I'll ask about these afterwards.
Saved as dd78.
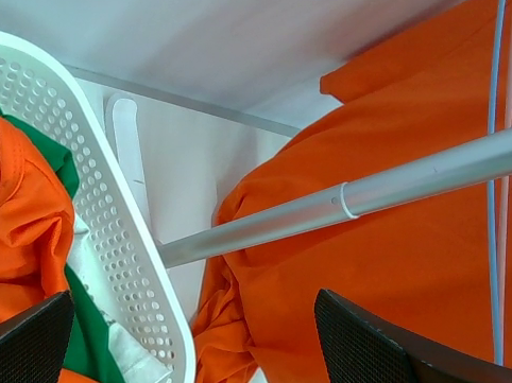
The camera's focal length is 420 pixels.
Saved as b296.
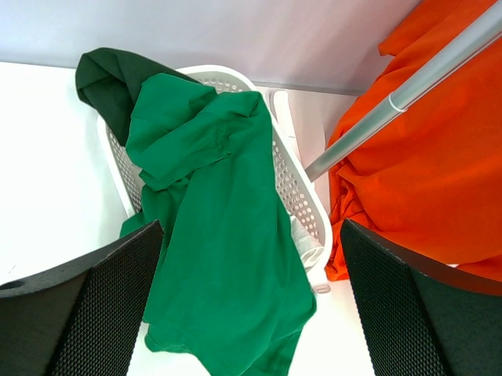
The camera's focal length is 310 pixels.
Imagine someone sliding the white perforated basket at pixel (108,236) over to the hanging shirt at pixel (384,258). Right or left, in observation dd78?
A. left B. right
B. right
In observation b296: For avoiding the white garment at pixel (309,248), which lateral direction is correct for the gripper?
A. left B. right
A. left
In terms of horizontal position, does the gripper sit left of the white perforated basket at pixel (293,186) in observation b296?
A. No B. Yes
B. Yes
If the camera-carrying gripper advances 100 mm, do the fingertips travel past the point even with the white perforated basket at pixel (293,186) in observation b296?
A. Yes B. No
B. No
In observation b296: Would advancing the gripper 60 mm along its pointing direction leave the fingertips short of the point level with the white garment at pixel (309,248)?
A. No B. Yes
B. Yes
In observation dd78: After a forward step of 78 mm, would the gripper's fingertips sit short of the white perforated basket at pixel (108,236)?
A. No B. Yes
B. Yes
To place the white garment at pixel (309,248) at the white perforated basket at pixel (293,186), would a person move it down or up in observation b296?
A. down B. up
B. up
